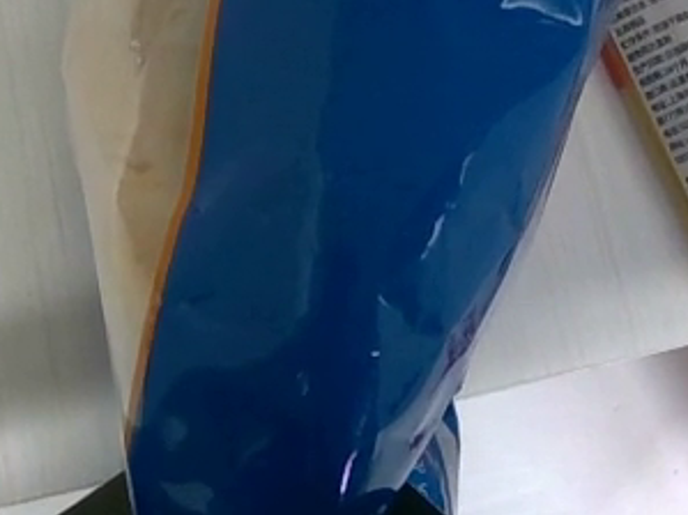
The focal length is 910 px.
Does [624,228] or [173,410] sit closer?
[173,410]

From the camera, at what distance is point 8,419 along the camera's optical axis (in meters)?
0.21

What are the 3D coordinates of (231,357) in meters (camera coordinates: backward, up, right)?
(-0.074, -0.008, -0.009)

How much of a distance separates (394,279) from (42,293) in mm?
170

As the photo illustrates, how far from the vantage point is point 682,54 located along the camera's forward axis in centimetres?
28.2

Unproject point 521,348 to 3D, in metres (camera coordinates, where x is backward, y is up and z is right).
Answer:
(-0.268, -0.027, 0.052)

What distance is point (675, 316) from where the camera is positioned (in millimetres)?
289

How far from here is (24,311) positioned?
22.2 centimetres

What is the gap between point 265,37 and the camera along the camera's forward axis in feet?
0.25

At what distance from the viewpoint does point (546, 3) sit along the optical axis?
0.258ft

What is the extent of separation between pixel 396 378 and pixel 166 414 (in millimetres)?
20

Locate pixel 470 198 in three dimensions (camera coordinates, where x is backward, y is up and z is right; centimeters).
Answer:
(-7.7, 0.5, 1.1)

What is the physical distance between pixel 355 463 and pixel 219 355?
14 mm

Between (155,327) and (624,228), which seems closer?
(155,327)

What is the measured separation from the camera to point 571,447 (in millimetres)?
341

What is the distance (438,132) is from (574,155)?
222 mm

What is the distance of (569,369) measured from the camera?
274 millimetres

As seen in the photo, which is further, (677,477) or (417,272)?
(677,477)

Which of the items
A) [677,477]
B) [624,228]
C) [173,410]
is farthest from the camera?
[677,477]

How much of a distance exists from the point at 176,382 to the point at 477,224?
29 millimetres

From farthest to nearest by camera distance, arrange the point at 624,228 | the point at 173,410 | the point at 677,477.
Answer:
the point at 677,477, the point at 624,228, the point at 173,410

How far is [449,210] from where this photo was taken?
0.250 ft
